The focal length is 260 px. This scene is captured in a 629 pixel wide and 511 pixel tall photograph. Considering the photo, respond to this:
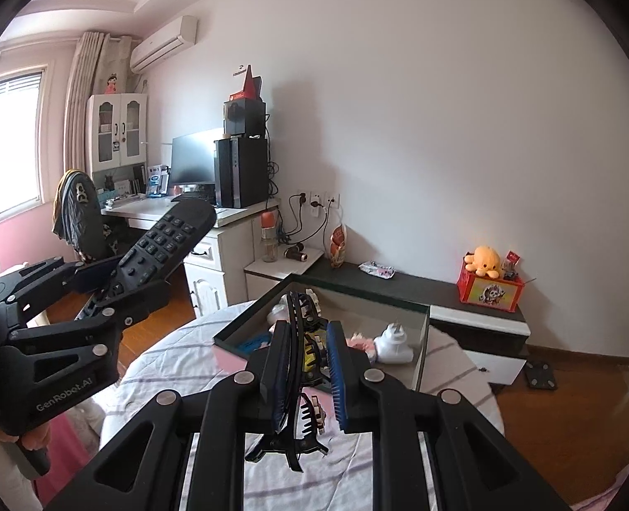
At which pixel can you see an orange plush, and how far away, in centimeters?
[488, 271], 99.3 centimeters

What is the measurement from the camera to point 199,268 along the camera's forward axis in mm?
1210

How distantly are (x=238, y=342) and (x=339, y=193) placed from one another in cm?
114.5

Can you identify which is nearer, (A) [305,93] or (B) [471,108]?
(B) [471,108]

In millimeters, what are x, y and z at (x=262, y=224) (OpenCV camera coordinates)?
(-266, -158, 1281)

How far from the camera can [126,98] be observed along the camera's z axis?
148.9cm

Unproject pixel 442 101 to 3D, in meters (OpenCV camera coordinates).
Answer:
(0.648, -0.783, 1.005)

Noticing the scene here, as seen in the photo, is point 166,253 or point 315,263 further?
point 315,263

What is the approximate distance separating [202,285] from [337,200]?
863 mm

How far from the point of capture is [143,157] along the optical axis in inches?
73.97

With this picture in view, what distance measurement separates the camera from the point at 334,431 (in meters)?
0.254

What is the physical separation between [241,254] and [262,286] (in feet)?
0.638

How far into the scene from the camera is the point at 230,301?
48.76 inches

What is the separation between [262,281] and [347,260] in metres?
0.512

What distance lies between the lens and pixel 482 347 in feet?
3.097

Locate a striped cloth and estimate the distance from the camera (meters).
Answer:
(179, 354), 0.348 meters

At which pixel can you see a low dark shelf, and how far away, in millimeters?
[394,284], 1244 millimeters

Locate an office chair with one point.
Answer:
(79,213)

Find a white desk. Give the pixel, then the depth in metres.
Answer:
(228,226), 1.164 metres

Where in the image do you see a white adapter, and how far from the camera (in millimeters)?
[392, 342], 344 millimeters

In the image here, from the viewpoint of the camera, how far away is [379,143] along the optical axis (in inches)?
47.54

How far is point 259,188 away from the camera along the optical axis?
1360 millimetres

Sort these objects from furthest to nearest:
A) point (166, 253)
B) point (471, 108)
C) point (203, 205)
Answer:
point (471, 108)
point (203, 205)
point (166, 253)
